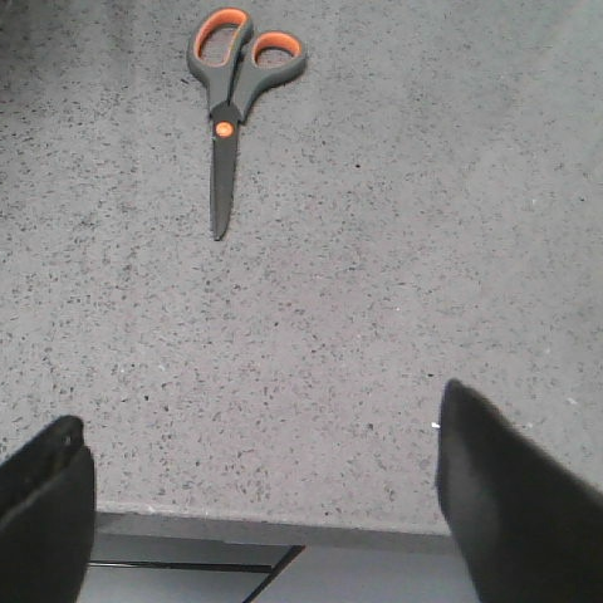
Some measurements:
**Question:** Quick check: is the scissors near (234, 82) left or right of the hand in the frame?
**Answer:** left

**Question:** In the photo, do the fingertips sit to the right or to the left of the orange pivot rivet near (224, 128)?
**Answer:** right

